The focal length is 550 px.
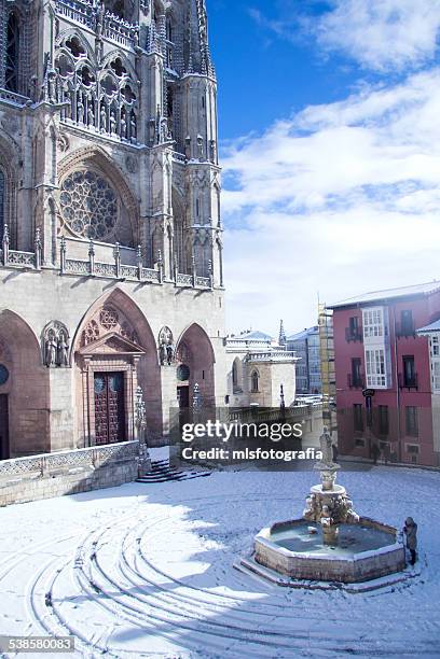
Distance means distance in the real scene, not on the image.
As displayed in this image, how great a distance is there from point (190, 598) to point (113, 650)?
2248 mm

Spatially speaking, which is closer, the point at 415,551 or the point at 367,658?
the point at 367,658

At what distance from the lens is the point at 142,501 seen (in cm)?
1972

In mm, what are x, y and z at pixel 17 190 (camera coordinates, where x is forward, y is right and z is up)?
(25812, -9559, 6602)

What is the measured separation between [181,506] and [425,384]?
13199 mm

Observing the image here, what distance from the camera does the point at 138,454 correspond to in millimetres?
23672

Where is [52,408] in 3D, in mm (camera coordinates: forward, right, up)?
(24156, -7419, -3507)

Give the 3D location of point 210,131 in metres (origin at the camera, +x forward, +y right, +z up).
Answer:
(34.84, -0.58, 12.63)

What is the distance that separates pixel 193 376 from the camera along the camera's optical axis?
33.3m

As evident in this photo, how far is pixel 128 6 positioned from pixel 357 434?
28.5 meters

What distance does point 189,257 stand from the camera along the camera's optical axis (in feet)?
109

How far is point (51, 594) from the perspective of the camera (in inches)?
461

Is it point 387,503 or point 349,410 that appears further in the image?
point 349,410

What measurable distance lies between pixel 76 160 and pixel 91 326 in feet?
28.9

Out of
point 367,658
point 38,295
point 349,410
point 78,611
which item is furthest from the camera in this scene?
point 349,410

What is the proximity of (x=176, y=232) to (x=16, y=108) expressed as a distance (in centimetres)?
1143

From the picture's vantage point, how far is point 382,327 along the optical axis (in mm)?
27469

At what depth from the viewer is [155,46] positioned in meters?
32.7

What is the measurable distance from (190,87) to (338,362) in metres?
19.7

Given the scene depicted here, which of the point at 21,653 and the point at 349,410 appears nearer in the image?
the point at 21,653

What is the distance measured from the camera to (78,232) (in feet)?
94.0

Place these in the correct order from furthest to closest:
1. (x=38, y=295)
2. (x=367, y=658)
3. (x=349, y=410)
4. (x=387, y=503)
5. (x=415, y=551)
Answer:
(x=349, y=410) > (x=38, y=295) > (x=387, y=503) > (x=415, y=551) > (x=367, y=658)

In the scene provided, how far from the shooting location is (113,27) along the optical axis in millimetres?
31281
